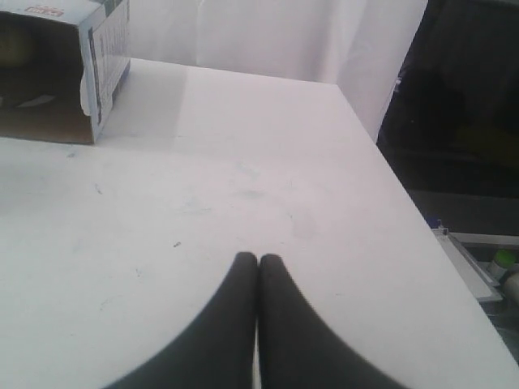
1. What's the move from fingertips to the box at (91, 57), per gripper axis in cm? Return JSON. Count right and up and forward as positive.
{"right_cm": -17.5, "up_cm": 4.4, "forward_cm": 35.1}
